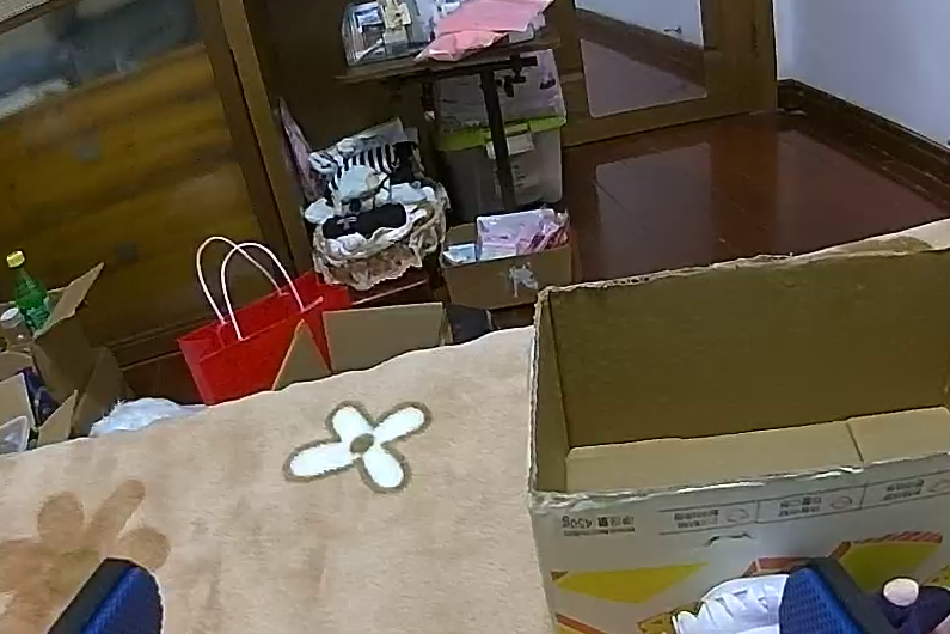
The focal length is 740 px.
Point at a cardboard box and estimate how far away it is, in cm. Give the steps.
Location: (504, 281)
Edge pixels: (441, 264), (574, 275)
Size in the image = sqrt((574 - 441)^2 + (275 - 264)^2) = 133 px
Real size ≈ 24.7 cm
Distance = focal length * real size / size in the image = 740 * 24.7 / 133 = 137.4 cm
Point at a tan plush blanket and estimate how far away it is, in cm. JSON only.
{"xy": [332, 541], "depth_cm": 40.3}
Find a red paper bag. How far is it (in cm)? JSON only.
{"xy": [232, 357], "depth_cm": 90.7}
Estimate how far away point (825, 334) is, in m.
0.363
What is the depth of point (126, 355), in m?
1.466
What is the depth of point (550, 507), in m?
0.251
